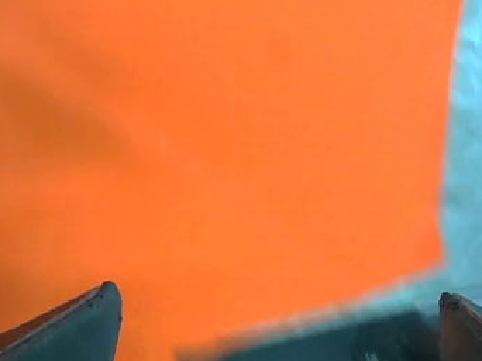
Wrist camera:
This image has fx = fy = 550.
Distance from the claw tips to the orange cloth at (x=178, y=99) is estimated at 24.6 cm.
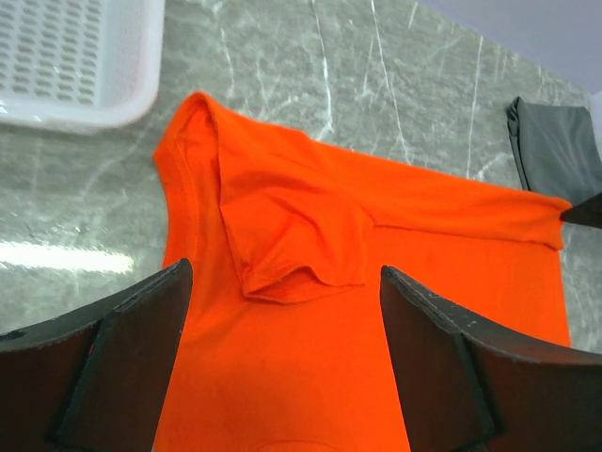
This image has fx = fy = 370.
Distance from the claw tips to the orange cloth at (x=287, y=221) is estimated at 23.3 cm.
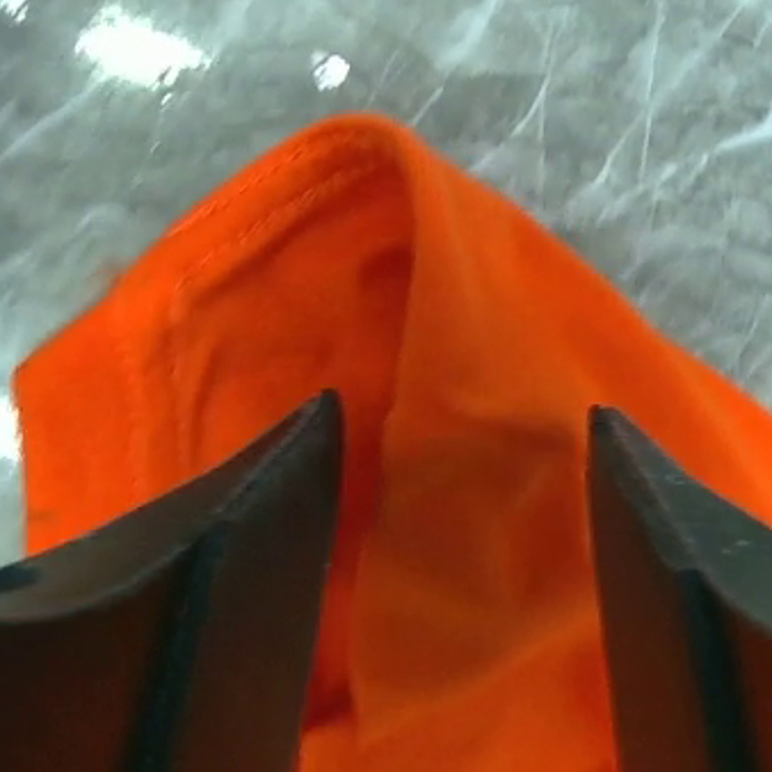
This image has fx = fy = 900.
Distance from the claw tips to the orange cloth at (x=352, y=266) is estimated at 3.6 cm.
